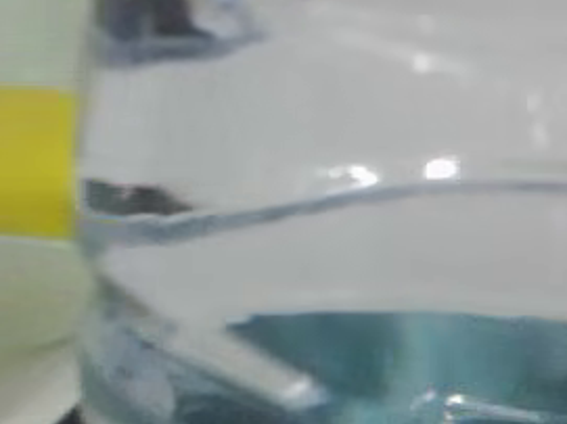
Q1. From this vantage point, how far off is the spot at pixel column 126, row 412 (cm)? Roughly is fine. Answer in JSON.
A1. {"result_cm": 10}

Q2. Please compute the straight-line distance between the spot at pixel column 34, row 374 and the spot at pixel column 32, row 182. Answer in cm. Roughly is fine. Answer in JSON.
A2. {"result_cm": 5}

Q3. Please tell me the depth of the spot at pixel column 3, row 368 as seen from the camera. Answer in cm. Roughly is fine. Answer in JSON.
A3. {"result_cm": 21}

